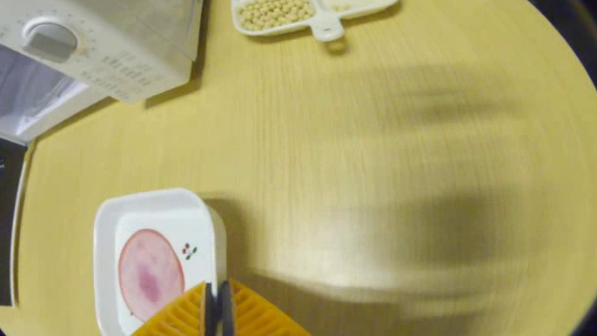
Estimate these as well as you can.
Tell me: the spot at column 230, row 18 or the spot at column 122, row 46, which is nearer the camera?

the spot at column 122, row 46

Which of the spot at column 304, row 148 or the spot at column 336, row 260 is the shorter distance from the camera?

the spot at column 336, row 260

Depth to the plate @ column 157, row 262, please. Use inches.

6.8 in

